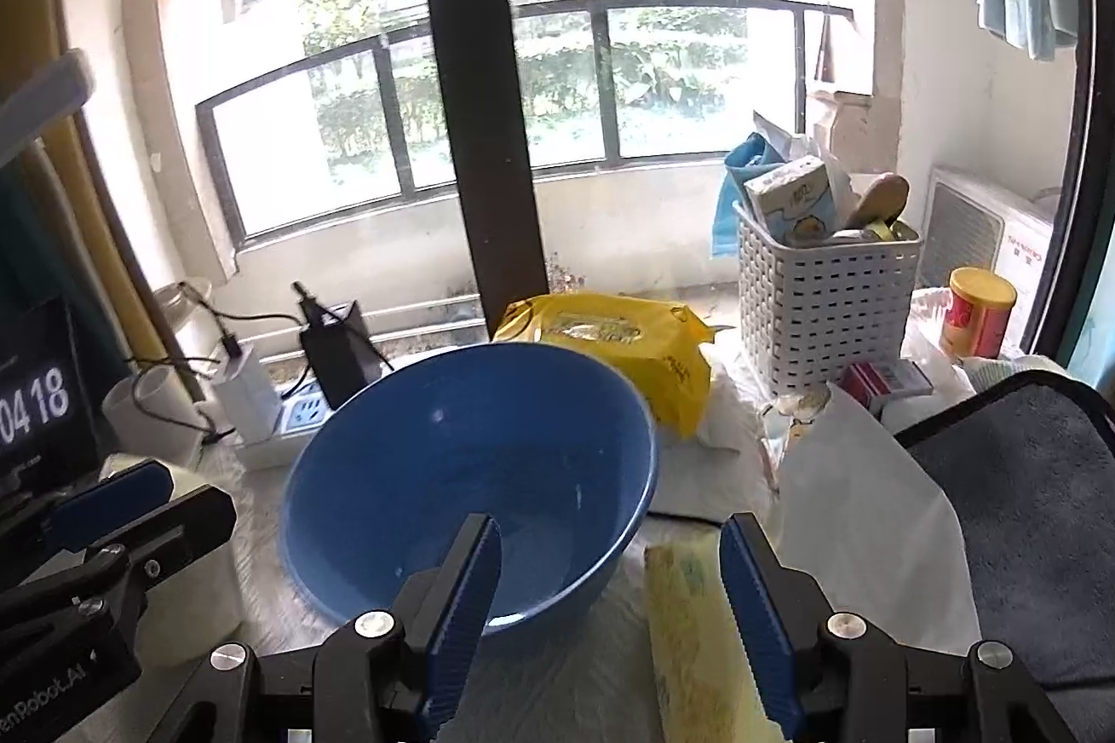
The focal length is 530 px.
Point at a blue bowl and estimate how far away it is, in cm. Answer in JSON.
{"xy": [540, 438], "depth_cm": 26.6}
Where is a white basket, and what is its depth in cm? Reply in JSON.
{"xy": [829, 307], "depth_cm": 27.7}
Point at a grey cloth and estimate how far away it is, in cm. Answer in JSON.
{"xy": [1032, 453], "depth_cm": 19.8}
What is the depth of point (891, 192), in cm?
26.4
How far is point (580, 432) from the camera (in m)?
0.251
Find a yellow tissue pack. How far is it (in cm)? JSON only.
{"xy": [644, 338], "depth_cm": 30.1}
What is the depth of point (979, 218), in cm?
152.3
